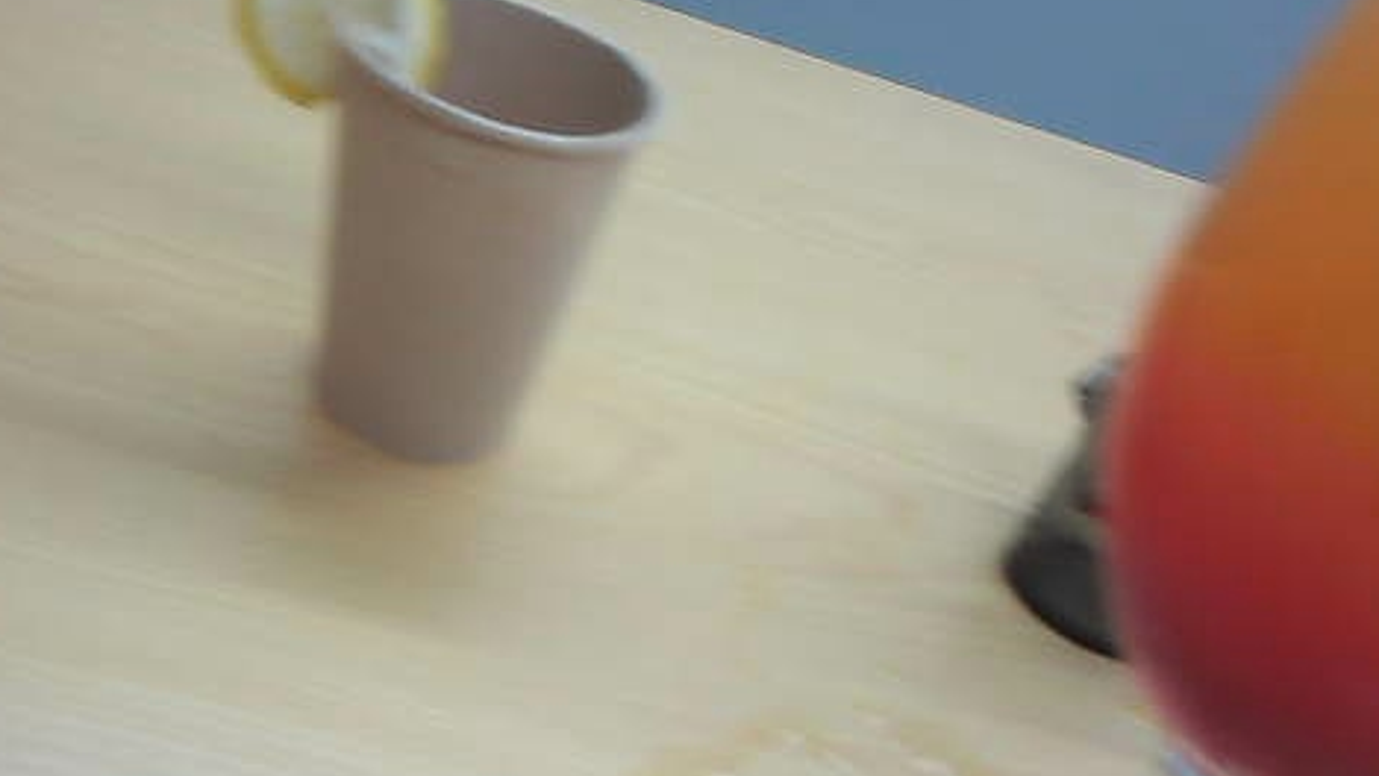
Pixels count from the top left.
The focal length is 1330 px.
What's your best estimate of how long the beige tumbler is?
11.0 cm

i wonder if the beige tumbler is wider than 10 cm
No

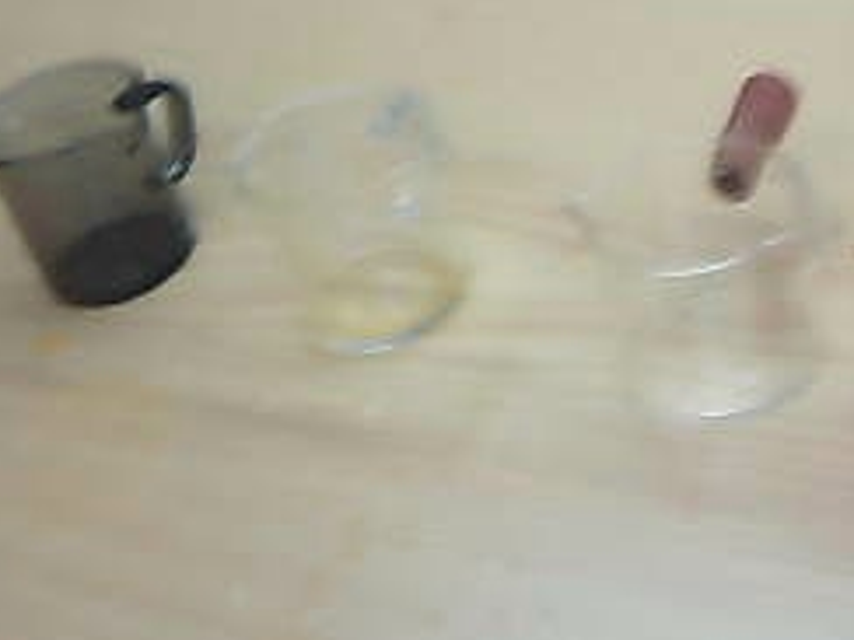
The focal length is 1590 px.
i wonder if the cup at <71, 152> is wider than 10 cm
No

